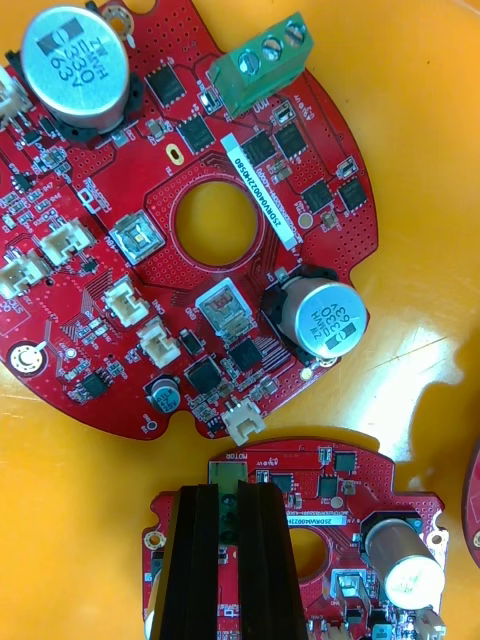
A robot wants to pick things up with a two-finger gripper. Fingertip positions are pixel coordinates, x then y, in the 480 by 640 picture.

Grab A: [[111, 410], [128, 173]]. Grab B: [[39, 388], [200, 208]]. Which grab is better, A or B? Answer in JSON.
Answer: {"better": "B", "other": "blocked"}

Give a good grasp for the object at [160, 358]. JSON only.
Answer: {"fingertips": [[95, 341], [175, 277]]}

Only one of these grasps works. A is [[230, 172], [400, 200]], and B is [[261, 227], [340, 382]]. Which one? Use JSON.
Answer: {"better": "B", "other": "misses"}

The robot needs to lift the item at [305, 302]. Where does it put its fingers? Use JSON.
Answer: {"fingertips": [[261, 393], [351, 224]]}

